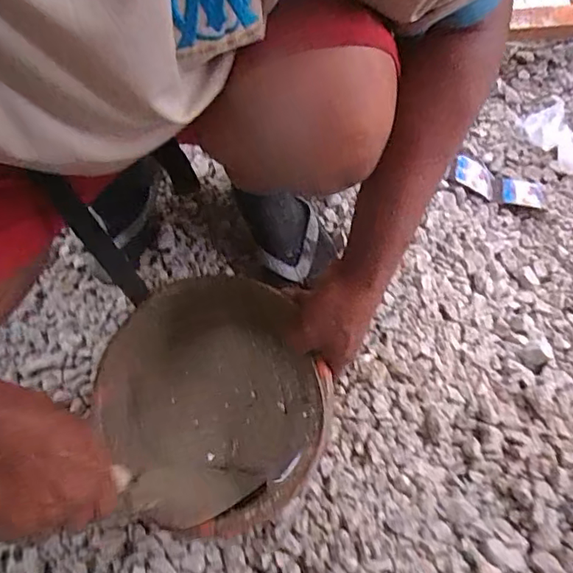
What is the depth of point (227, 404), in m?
0.489
